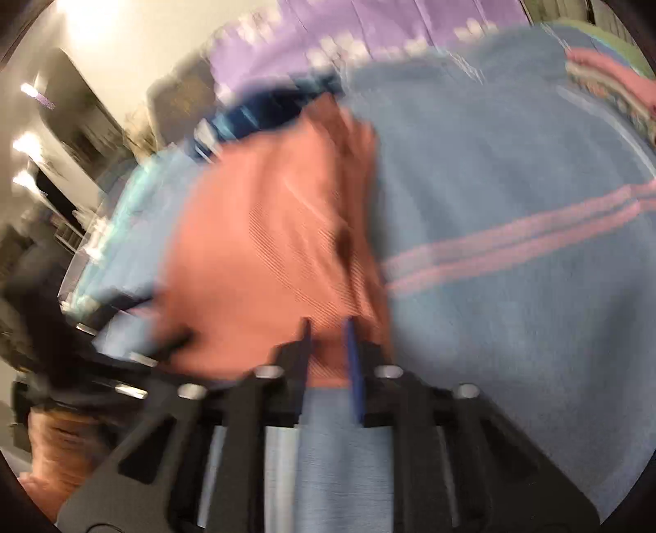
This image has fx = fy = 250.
Estimate the real-world distance between the spot at 494,345 and the shirt @ 262,253.
Answer: 13.2 centimeters
Which has the lower depth value, the shirt @ 262,253 or the spot at 477,228?
Answer: the spot at 477,228
How much distance lies between the spot at 212,76 and the spot at 477,228, point to point?
Answer: 131.3 centimeters
What's nearer the camera in this picture, the spot at 436,336 or the spot at 329,76?
Answer: the spot at 436,336
